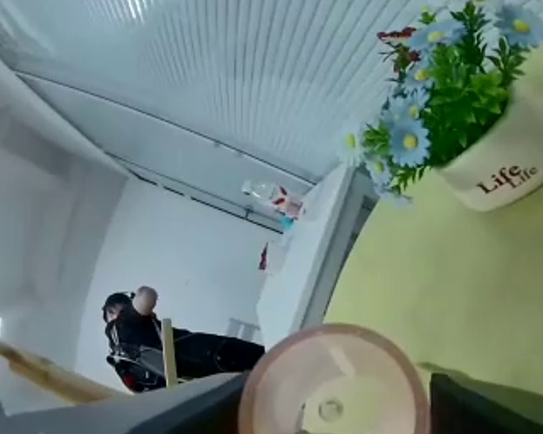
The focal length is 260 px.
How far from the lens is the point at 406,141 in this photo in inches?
6.46

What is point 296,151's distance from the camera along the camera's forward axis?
883 millimetres

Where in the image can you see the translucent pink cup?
(331,416)

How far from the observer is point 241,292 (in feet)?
9.746

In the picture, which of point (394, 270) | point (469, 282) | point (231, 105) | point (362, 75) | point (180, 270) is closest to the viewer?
point (469, 282)

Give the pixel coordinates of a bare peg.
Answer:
(14, 356)

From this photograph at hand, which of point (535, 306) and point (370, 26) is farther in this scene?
point (370, 26)

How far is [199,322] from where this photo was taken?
9.455 feet

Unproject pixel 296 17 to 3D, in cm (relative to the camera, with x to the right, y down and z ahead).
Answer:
(2.3, -34.5, 39.4)

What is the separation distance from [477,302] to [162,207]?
125.35 inches

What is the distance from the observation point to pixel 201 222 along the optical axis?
3023 millimetres

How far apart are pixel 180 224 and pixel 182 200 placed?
270 millimetres

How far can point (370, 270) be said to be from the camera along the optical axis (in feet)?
1.340

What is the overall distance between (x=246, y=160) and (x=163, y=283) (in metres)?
2.345

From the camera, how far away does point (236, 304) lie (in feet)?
9.678

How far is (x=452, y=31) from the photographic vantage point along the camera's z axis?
0.372 feet

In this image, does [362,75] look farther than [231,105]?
No

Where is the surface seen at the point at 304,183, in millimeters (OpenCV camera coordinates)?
(137, -143, 1093)

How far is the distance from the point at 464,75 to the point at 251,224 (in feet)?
9.758
